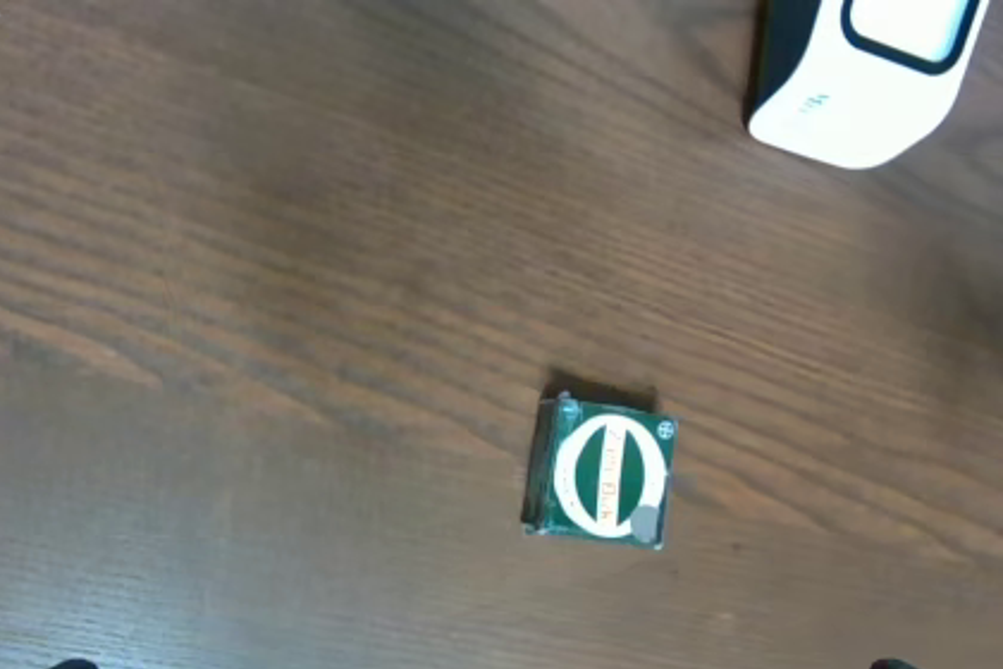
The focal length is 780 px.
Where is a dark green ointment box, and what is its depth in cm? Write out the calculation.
Position in the image: (602, 445)
Opposite edges: (531, 462), (668, 479)
Size in pixels = √((668 - 531)² + (479 - 462)²) = 138 px
Actual size ≈ 6.6 cm
Distance from the camera = focal length × actual size / size in pixels = 780 × 6.6 / 138 = 37.3 cm
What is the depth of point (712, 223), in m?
0.41
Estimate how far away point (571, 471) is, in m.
0.35
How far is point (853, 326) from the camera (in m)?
0.43
